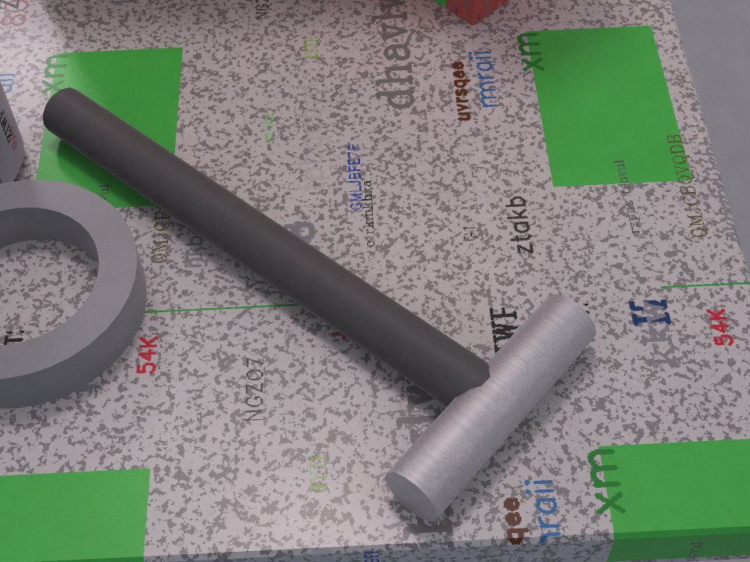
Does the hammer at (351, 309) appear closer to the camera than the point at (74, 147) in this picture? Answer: yes
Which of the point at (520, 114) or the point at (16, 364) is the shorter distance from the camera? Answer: That would be the point at (16, 364).
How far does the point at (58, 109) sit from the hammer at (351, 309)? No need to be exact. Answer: Just about 0.19 metres.
